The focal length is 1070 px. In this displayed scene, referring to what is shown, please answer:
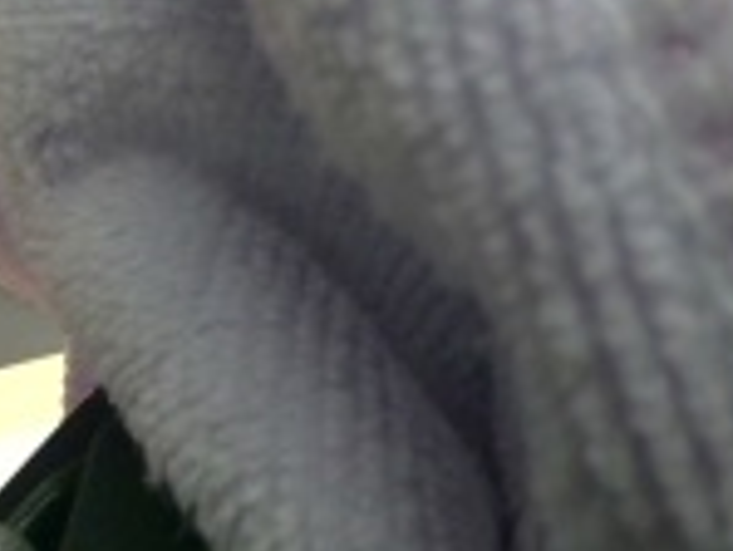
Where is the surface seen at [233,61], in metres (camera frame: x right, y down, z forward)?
(-0.008, -0.013, 0.067)

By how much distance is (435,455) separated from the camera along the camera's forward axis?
0.066 m

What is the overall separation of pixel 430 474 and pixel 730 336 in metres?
0.022

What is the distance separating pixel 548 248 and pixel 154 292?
28 mm

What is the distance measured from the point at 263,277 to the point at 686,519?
0.030 metres

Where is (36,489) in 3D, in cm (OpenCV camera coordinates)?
(-2.3, 1.5, 8.2)

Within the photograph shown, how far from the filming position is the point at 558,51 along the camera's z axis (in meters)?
0.053

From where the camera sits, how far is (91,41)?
69 millimetres

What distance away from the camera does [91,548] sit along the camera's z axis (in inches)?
2.85

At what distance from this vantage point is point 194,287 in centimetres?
7.0

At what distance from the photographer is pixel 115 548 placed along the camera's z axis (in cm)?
7.2

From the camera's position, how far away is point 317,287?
6.9 centimetres

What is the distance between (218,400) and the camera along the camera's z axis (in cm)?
6.9

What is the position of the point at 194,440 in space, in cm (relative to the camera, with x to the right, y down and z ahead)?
(-1.0, 1.0, 7.0)

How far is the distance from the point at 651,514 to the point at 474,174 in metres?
0.020

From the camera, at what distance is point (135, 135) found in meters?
0.071
